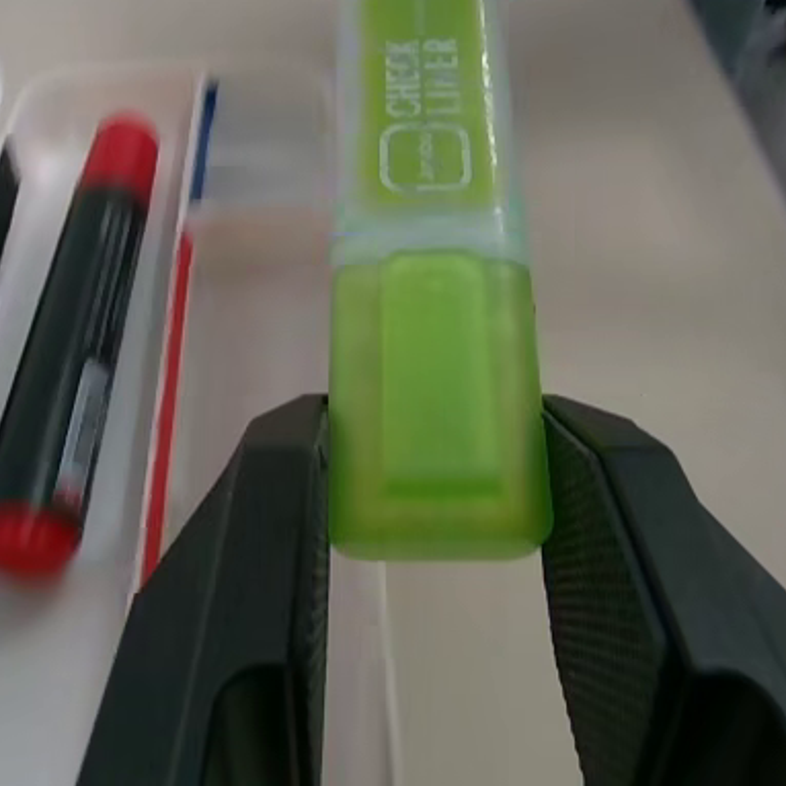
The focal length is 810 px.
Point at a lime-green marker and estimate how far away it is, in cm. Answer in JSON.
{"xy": [429, 241], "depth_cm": 9.9}
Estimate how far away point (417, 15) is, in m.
0.116
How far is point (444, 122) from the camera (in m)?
0.108
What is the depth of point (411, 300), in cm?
9.6
